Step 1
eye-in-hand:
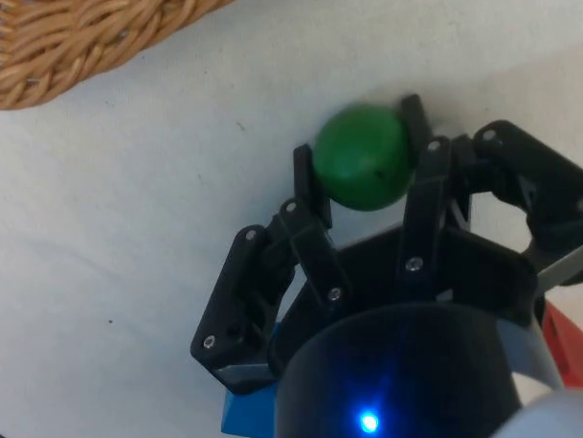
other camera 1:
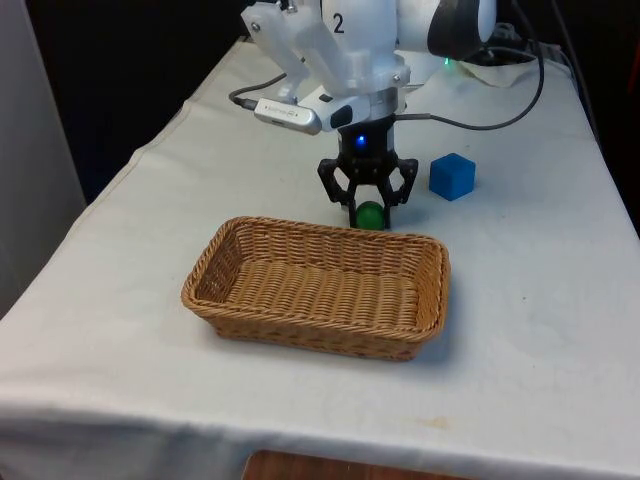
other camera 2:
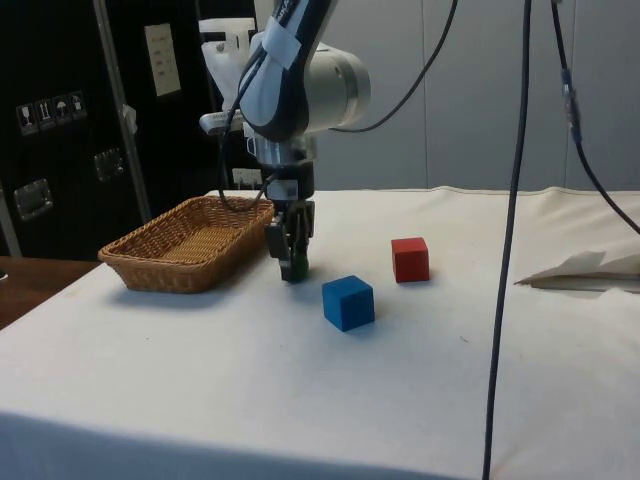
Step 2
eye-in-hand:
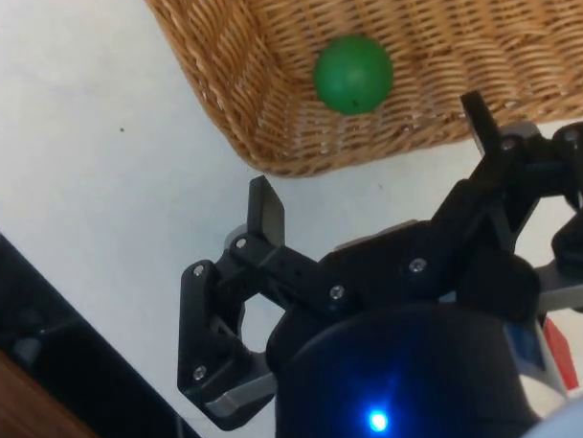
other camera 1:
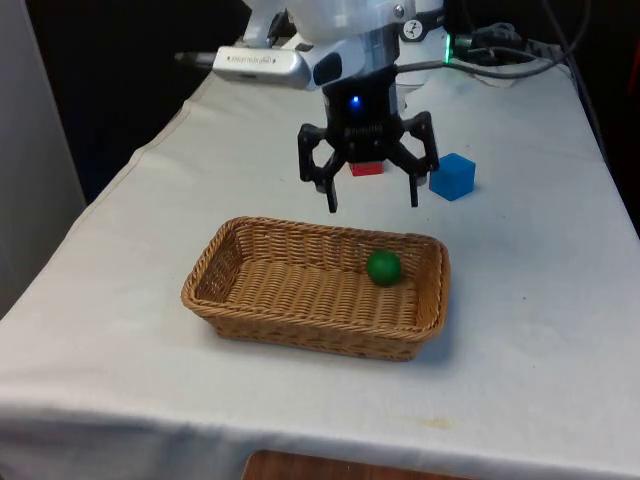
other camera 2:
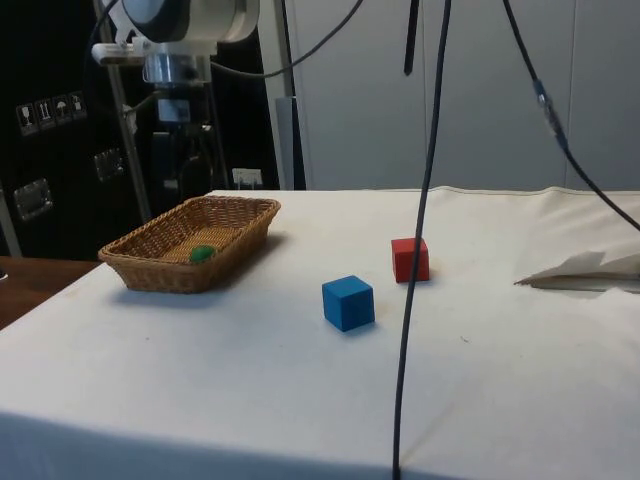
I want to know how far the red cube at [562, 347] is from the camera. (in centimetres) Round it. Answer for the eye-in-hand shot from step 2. 49 cm
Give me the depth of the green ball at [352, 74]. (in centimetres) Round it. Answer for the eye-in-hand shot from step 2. 31 cm
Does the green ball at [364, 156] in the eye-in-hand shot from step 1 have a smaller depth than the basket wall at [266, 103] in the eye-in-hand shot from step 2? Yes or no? yes
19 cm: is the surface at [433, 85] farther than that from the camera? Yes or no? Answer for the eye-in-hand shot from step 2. yes
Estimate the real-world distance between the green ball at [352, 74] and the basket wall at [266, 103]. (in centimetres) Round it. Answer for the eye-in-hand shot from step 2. 6 cm
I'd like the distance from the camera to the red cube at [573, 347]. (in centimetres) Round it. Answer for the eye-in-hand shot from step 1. 31 cm
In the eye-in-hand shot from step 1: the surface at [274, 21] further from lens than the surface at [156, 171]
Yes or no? no
